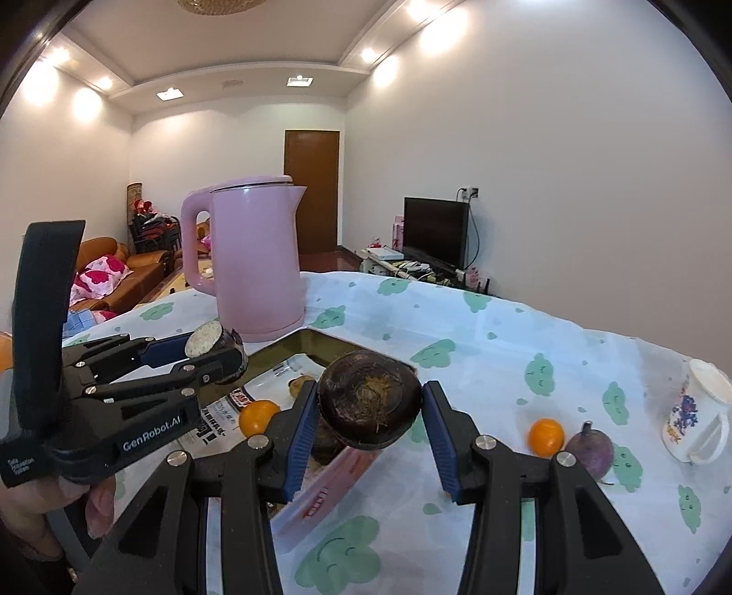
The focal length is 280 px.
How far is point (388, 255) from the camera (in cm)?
228.8
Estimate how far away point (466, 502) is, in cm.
6.3
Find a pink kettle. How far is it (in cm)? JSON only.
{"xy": [257, 288], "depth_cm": 35.8}
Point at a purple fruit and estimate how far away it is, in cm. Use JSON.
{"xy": [590, 445], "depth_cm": 15.6}
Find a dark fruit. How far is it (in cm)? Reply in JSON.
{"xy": [369, 393], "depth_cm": 10.6}
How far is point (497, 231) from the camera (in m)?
1.533
